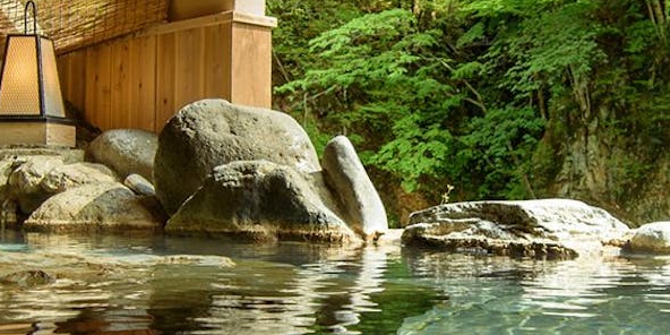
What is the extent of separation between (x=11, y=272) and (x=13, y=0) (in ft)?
29.4

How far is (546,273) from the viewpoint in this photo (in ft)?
12.4

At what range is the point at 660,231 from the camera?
5188 millimetres

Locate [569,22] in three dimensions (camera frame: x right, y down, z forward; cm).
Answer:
(291, -181, 1042)

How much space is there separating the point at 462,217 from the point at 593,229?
0.86 metres

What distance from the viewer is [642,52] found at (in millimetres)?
10499

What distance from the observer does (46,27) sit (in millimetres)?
10782

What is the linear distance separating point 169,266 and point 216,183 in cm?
252

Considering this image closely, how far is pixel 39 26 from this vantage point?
35.7 feet

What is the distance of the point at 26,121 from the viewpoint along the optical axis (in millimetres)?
8388

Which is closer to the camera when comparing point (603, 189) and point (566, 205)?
point (566, 205)

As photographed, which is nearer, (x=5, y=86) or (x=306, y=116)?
(x=5, y=86)

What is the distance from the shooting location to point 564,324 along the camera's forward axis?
7.49 ft

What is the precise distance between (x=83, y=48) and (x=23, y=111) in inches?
83.0

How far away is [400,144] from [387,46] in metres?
1.49

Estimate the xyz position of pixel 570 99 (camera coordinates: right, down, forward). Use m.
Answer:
(3.09, -0.90, 11.02)

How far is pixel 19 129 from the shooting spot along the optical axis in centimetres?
841

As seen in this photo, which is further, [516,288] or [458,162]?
[458,162]

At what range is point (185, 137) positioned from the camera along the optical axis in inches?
279

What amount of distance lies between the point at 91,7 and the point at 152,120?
1774 mm

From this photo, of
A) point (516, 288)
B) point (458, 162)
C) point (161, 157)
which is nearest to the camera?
point (516, 288)

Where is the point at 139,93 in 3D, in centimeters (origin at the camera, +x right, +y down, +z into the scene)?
(-203, -79, 945)

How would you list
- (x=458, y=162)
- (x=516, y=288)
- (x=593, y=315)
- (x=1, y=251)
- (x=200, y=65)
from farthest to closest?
(x=458, y=162), (x=200, y=65), (x=1, y=251), (x=516, y=288), (x=593, y=315)
